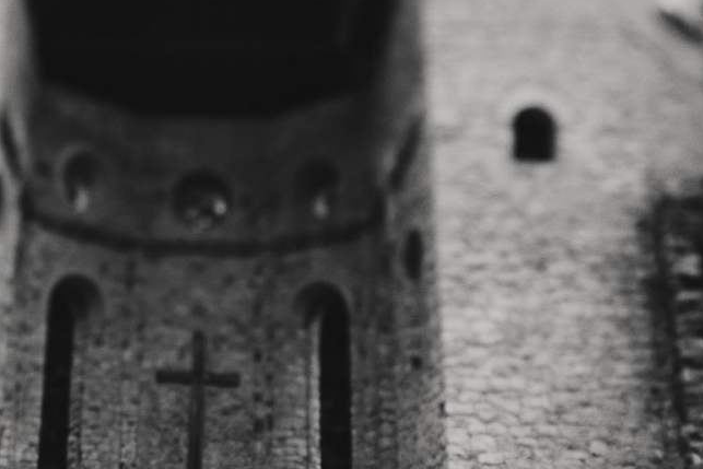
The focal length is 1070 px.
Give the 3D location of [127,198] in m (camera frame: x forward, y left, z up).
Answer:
(17.52, 3.73, 0.61)

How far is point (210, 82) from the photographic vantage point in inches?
727

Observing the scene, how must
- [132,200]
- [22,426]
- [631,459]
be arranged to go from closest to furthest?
[631,459], [22,426], [132,200]

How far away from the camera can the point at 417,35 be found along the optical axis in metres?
13.9

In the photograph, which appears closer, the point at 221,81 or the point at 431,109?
the point at 431,109

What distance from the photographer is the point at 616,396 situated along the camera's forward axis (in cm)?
1198

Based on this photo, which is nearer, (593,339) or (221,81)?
(593,339)

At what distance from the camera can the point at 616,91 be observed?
43.9ft

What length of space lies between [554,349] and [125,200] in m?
8.24

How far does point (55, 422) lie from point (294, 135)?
6204 mm

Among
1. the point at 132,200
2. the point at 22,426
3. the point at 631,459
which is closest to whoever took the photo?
the point at 631,459

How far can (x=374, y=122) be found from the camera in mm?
16506

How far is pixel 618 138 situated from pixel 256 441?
23.0 ft

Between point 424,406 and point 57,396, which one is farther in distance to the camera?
point 57,396

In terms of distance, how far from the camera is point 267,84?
18.6m

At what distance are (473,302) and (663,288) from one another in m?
2.02

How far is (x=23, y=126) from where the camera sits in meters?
15.0

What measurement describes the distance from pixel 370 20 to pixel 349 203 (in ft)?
9.37

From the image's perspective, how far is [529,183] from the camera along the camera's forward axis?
12.8m

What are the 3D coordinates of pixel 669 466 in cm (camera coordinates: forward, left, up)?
(1167, -325, -241)

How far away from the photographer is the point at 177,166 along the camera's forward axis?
18.0m

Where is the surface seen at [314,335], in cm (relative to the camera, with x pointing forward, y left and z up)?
(1706, 61, -160)

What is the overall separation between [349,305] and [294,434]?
2.16 metres
